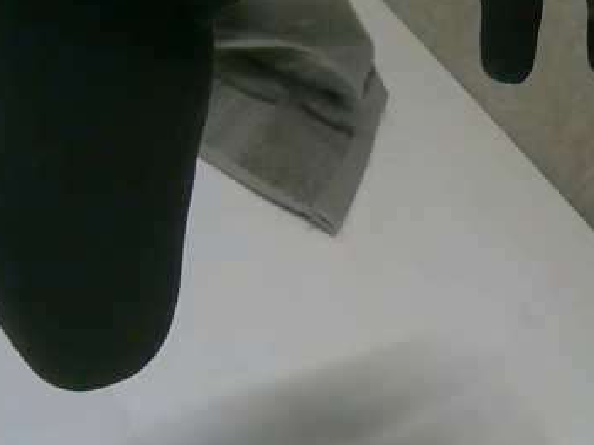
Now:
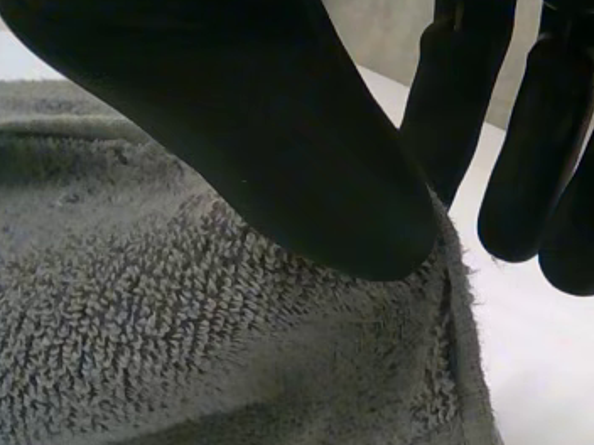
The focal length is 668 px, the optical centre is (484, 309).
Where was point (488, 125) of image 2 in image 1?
[416, 41]
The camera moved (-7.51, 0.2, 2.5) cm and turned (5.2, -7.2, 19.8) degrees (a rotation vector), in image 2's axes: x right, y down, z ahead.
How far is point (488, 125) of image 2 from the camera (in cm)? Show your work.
Match in image 1: (416, 41)
Lens distortion: small
Corrected for the turn = (416, 41) rotated by (-5.2, 7.2, -19.8) degrees = (426, 134)
Shift in x = 426 - 488 = -62 px
Pixels from centre = 426 - 484 = -58 px
Depth = (focal length · move right - pixels from centre · move ahead) / shift = (668 · (-7.51) - (-58) · 2.5) / (-62) = (-5016.68 - (-145)) / (-62) = -4871.68 / (-62) = 78.6 cm
